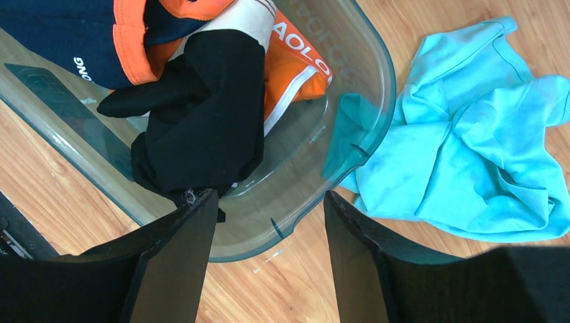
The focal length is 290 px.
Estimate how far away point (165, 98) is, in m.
0.221
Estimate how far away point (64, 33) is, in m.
0.193
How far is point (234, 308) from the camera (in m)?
0.331
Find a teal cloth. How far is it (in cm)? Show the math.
Pixel: (462, 173)
Endpoints: (455, 31), (455, 234)
Size in the image = 234 - 31 = 203 px
Real size ~ 22.8 cm
Depth = focal length * real size / size in the image = 290 * 22.8 / 203 = 32.6 cm
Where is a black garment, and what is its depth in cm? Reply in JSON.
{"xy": [196, 151], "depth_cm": 21.7}
